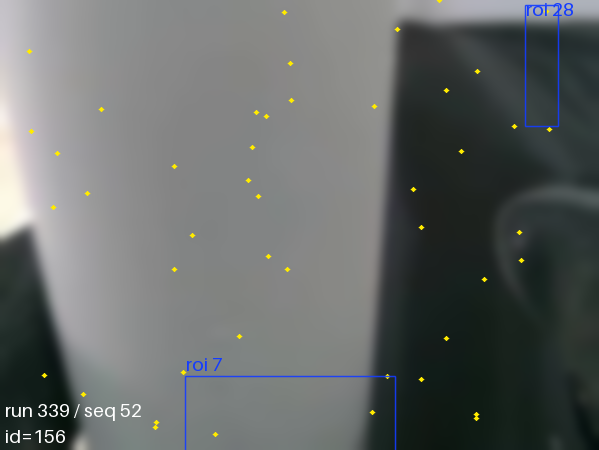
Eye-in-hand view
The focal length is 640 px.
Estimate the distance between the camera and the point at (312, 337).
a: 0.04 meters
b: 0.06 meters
b
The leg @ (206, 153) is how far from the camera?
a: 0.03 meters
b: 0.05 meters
b
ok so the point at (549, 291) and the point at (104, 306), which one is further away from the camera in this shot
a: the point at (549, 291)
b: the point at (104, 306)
a
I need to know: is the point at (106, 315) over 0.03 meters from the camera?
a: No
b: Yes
b
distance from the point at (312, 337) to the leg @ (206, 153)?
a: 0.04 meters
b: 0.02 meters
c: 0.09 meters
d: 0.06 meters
b
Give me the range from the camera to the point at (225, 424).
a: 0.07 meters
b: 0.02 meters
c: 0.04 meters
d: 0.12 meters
a
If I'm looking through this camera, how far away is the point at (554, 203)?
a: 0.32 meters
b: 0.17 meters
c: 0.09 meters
c
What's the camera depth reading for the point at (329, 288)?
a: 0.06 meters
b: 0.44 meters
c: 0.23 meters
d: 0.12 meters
a
